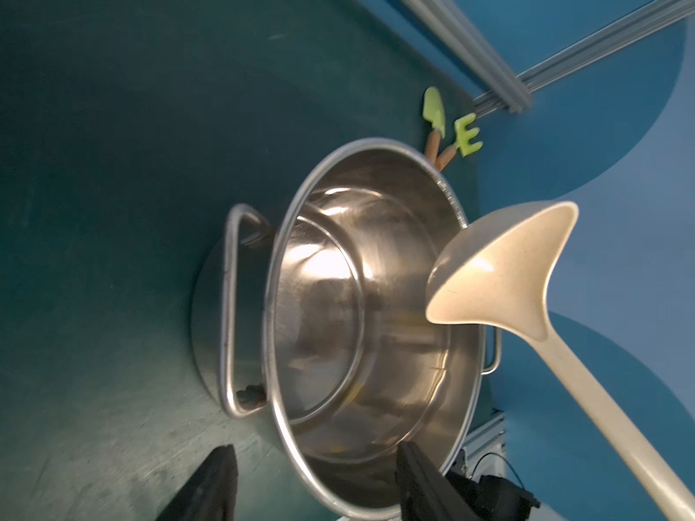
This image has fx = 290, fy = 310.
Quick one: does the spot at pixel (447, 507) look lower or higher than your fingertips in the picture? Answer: The spot at pixel (447, 507) is lower in the picture.
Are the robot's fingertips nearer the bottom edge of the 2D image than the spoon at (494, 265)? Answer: Yes.
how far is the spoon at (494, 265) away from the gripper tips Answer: The gap is 5.9 inches.
